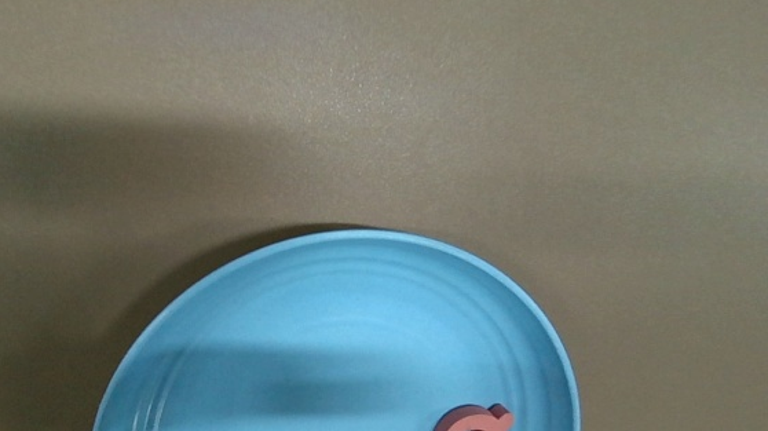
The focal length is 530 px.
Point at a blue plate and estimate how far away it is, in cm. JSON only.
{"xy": [274, 408], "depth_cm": 22.1}
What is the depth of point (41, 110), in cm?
18.2
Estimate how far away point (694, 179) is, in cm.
23.2
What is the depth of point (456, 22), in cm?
19.8
